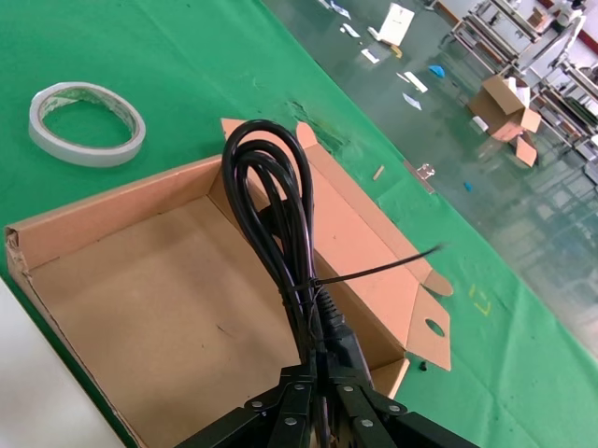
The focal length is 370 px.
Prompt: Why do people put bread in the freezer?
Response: Freezing keeps it from going moldy or stale as quickly.

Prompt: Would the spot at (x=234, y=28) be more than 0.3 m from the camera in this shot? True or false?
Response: true

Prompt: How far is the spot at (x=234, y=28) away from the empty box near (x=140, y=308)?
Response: 0.51 m

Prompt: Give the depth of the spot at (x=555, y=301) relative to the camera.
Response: 2.79 m

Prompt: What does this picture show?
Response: A black gripper holds a bundled black cable over an open, empty cardboard box on a green-covered surface, with a roll of tape nearby and a littered floor in the background.

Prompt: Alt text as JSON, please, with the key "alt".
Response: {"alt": "A gripper holding a coiled black cable above an open cardboard box on a green surface, beside a roll of tape"}

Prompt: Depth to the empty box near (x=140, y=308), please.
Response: 0.27 m

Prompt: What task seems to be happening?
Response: Packing a cable into a box

